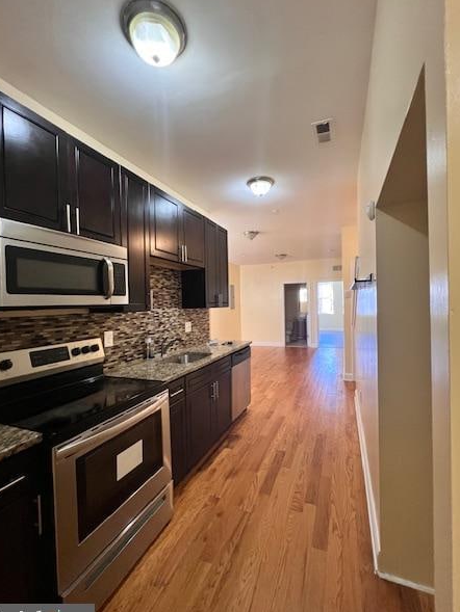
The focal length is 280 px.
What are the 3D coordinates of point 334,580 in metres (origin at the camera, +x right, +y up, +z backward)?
(0.53, -1.38, -1.40)

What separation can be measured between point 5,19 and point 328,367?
6.06 m

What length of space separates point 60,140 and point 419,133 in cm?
174

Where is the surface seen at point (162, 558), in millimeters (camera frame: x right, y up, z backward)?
(-370, -1402, -1565)

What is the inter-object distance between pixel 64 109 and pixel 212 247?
1.83m

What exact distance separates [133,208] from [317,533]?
8.23 feet

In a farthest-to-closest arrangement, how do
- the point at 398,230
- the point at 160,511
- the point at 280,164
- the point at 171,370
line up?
1. the point at 280,164
2. the point at 171,370
3. the point at 160,511
4. the point at 398,230

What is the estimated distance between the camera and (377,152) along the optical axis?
4.78 ft

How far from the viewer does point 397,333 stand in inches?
54.9

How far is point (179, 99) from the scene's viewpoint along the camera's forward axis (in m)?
1.83

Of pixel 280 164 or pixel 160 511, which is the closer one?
pixel 160 511

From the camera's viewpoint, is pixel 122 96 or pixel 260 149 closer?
pixel 122 96

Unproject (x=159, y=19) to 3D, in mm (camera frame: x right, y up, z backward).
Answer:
(-321, 1324, -1304)

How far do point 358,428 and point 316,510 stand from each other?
4.57 ft

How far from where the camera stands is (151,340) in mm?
2698

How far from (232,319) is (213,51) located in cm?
692

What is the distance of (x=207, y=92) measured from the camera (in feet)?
5.85

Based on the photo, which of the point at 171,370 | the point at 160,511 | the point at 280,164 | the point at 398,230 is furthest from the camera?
the point at 280,164

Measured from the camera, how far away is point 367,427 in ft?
6.81

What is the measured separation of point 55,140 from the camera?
61.4 inches

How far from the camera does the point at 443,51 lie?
0.52 meters

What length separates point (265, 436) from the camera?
294 centimetres

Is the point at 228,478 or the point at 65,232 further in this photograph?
the point at 228,478
